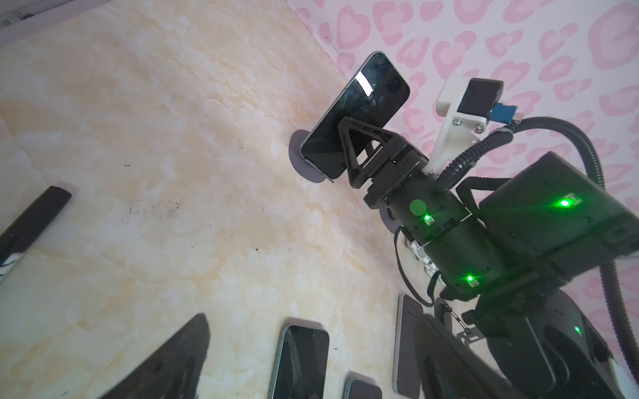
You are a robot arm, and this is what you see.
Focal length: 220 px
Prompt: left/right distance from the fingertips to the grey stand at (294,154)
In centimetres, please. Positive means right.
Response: -2.8

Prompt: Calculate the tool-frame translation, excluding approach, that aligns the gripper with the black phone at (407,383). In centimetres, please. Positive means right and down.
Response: (+15.8, +33.4)

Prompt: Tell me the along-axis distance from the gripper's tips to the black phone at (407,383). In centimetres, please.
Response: 13.8

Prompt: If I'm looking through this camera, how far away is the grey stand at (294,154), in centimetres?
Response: 34.5

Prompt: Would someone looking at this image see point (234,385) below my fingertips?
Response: yes

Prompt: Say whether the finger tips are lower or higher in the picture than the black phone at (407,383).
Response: higher

